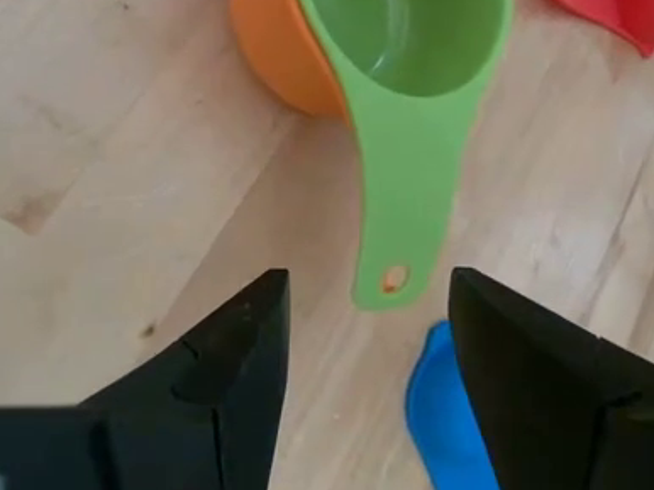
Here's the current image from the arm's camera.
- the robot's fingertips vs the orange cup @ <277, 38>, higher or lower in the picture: lower
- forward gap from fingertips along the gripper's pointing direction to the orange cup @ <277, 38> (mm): 68
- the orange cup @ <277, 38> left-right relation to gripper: left
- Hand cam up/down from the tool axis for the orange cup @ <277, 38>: up
